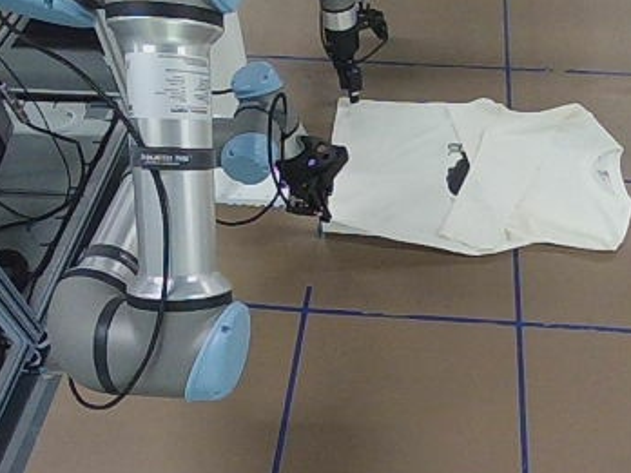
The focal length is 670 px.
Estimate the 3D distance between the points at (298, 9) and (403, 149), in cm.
65.5
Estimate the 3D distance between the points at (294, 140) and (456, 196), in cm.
41.9
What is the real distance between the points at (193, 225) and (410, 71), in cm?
114.8
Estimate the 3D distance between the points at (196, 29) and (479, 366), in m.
0.723
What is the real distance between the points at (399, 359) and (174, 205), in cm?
57.2
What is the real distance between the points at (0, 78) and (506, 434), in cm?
169.3
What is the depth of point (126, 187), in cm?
91.8
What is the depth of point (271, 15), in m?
1.837
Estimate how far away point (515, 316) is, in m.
1.251
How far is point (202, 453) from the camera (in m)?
1.086
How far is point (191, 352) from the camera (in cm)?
72.9
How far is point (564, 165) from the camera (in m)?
1.473
